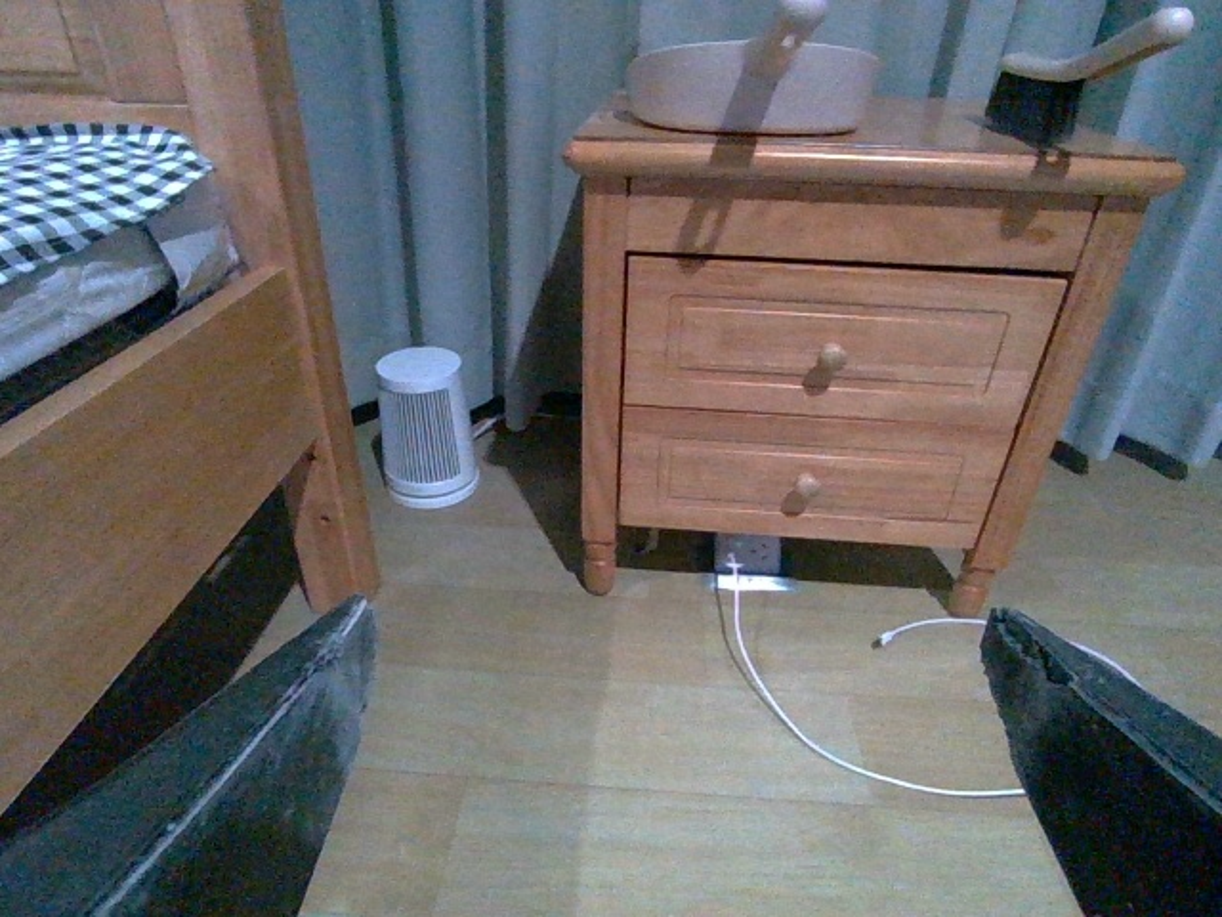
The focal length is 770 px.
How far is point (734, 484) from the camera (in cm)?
78.7
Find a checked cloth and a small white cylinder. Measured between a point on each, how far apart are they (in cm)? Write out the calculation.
Checked cloth: pixel (79, 182), depth ≈ 49.3 cm
Small white cylinder: pixel (430, 469), depth ≈ 94.5 cm
Offset in the image plane ≈ 22.5 cm
Depth offset = 94.5 - 49.3 = 45.2 cm
Distance = sqrt(offset in the image plane^2 + depth offset^2) = sqrt(22.5^2 + 45.2^2) = 50.5 cm
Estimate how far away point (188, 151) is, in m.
0.560
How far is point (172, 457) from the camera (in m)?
0.497
